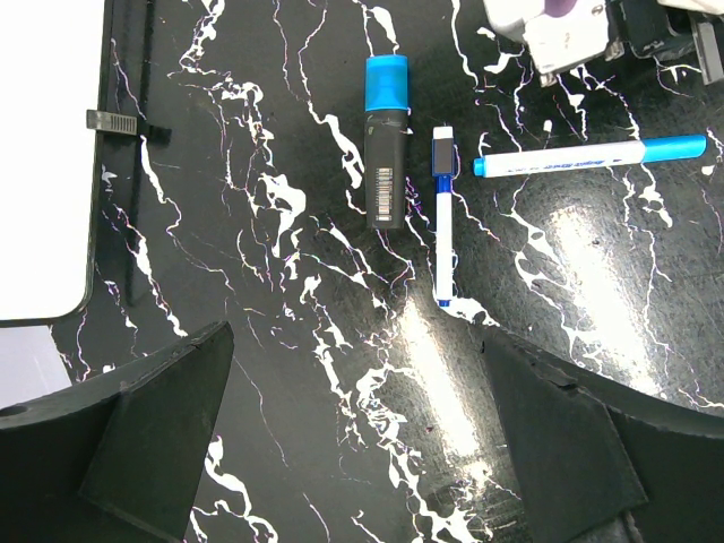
[request] Placing cropped thumbnails of the blue-capped white marker at column 680, row 147 and the smaller blue-and-white marker at column 444, row 141 side by side in their original left-to-right order, which would be at the right end, the smaller blue-and-white marker at column 444, row 141 or the blue-capped white marker at column 680, row 147?
[reply] The blue-capped white marker.
[request] Would turning the camera left swing it away from or toward the blue-capped white marker at column 680, row 147?
[reply] Away from.
[request] Turned upside down, would this picture show the smaller blue-and-white marker at column 444, row 141 on the gripper's right?
[reply] No.
